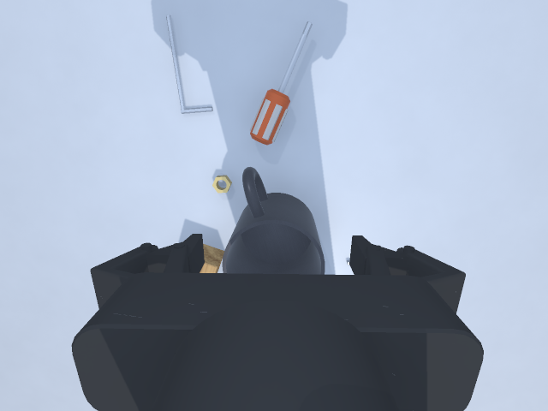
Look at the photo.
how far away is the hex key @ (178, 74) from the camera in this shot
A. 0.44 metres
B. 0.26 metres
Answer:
B. 0.26 metres
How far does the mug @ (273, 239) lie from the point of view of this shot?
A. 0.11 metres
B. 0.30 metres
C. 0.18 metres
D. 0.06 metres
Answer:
B. 0.30 metres
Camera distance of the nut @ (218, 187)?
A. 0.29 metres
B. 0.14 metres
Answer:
A. 0.29 metres
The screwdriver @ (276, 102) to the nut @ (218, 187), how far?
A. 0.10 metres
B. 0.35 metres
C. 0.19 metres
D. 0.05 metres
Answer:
A. 0.10 metres
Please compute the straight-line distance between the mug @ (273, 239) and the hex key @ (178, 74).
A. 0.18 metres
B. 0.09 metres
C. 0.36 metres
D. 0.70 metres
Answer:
A. 0.18 metres
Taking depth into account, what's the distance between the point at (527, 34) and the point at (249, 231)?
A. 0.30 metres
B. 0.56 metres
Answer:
A. 0.30 metres
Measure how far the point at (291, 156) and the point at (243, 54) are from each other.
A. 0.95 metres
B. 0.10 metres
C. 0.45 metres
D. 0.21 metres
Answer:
B. 0.10 metres
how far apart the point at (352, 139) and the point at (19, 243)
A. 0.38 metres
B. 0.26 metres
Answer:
A. 0.38 metres
